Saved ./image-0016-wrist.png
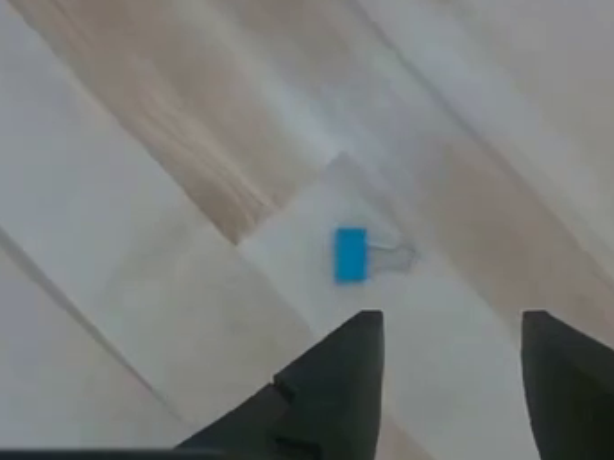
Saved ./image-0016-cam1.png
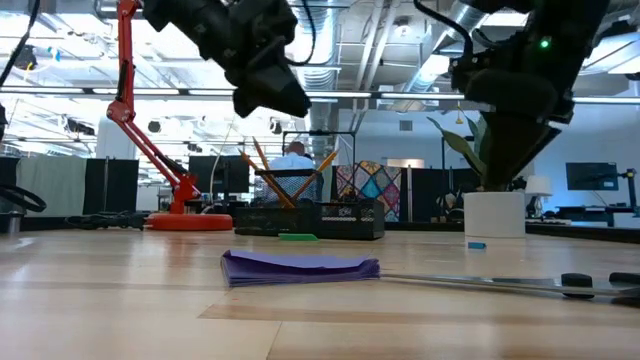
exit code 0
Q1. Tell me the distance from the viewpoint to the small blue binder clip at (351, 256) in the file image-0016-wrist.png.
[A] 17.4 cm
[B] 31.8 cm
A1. A

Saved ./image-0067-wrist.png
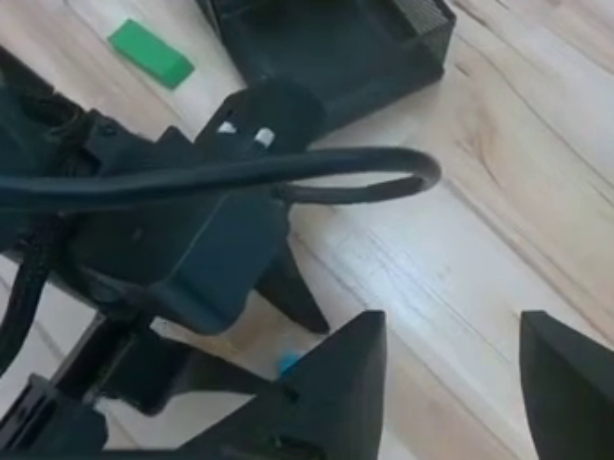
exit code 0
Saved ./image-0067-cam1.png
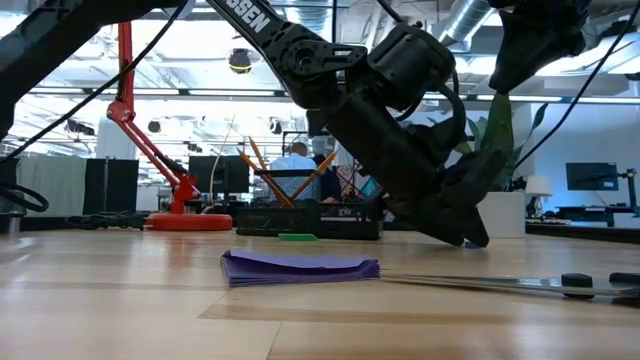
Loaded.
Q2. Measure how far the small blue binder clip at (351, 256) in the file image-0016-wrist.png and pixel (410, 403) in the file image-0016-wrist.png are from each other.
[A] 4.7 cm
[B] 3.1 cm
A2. A

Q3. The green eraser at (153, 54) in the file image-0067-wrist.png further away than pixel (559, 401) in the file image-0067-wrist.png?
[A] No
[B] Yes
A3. B

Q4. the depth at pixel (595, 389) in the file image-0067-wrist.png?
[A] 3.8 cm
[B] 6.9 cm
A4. B

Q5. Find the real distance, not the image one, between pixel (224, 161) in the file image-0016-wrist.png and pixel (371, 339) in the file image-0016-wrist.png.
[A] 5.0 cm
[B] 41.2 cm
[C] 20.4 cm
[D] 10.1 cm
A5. D

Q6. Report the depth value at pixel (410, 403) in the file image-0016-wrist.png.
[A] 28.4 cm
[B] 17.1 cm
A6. B

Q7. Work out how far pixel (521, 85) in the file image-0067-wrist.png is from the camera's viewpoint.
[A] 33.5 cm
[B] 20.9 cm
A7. A

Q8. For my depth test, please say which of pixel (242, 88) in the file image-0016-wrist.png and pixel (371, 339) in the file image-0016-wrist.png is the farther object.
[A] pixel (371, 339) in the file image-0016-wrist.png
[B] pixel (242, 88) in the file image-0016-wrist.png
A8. B

